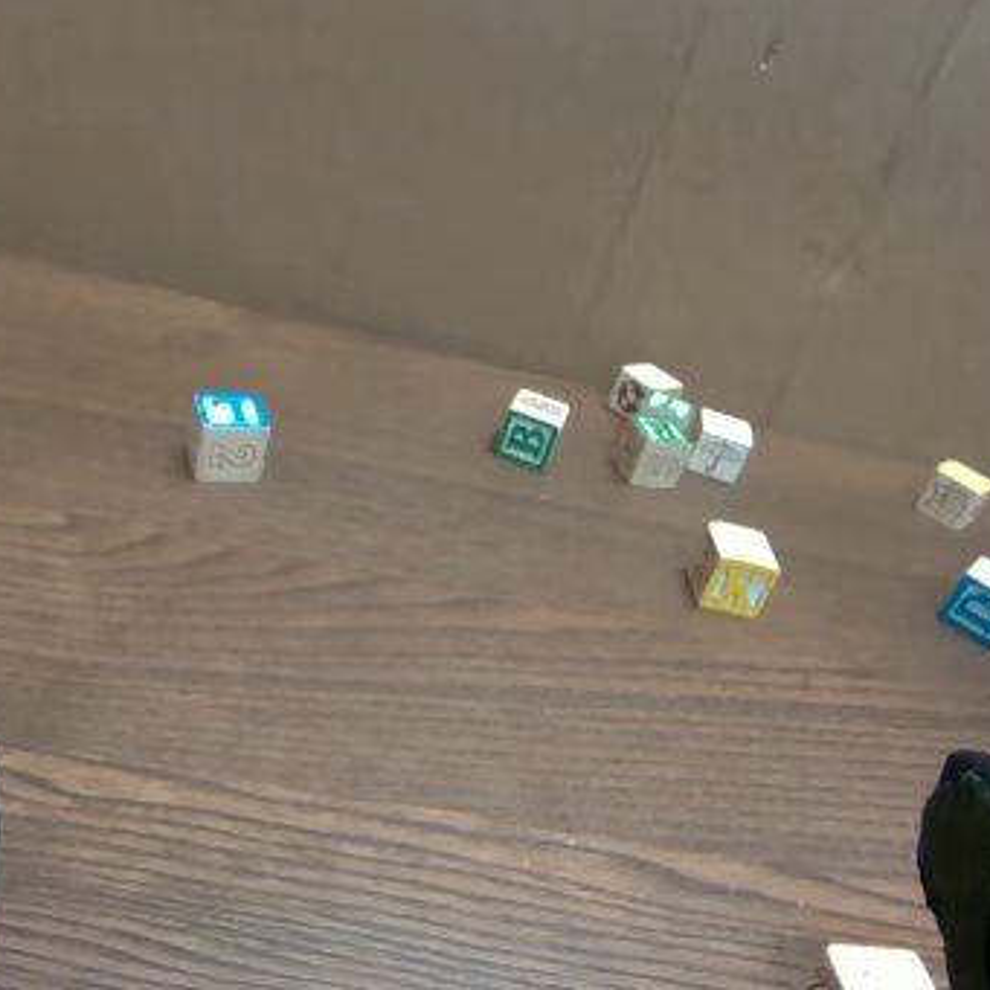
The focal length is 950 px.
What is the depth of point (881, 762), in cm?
37.8
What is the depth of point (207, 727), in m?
0.309
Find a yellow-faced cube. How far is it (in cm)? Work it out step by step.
Location: (735, 570)
Edges: (720, 611), (752, 530)
Span in the image = sqrt((752 - 720)^2 + (611 - 530)^2) = 87 px
True span: about 4.1 cm
Depth = focal length * true span / span in the image = 950 * 4.1 / 87 = 44.8 cm
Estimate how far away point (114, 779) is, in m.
0.282
